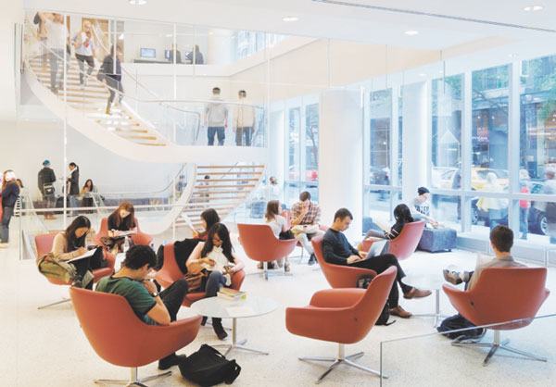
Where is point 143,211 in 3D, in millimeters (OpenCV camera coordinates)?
(-3167, 424, 12180)

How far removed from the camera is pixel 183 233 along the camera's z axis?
11656 mm

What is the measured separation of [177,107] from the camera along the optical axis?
38.0 feet

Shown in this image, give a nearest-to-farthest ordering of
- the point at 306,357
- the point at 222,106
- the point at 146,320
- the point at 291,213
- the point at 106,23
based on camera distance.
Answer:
1. the point at 146,320
2. the point at 306,357
3. the point at 291,213
4. the point at 222,106
5. the point at 106,23

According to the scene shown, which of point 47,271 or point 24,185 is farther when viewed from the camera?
point 24,185

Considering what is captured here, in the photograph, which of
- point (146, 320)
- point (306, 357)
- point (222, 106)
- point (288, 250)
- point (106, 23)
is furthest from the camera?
point (106, 23)

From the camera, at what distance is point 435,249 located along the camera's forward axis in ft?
35.3

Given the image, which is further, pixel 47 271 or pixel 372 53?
pixel 372 53

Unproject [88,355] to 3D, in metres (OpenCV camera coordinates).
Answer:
(-1.83, 1.57, 5.00)

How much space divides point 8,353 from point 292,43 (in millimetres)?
11389

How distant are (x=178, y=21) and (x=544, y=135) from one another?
7179 mm

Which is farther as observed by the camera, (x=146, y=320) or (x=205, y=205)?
(x=205, y=205)

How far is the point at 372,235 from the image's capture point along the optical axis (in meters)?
8.87

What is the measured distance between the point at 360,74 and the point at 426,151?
2.42m

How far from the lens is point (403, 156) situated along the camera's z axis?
12.6 metres

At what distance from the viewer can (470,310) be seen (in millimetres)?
4758

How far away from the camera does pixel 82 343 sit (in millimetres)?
5375

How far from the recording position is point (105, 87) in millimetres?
11688

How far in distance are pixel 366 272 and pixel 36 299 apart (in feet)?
14.9

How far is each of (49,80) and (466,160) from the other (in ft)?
31.1

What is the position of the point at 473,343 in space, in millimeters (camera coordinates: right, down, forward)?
(1121, 856, 2965)

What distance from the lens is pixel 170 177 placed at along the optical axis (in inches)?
708

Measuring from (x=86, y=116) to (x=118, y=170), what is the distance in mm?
8021
